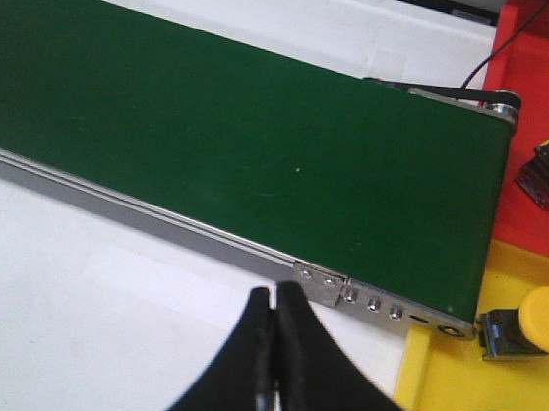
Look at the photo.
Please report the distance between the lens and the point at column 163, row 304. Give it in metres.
0.363 metres
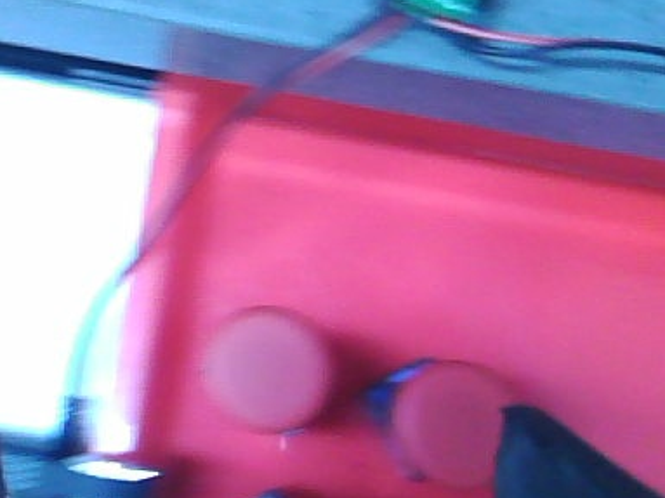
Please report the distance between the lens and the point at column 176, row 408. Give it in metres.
0.316 metres
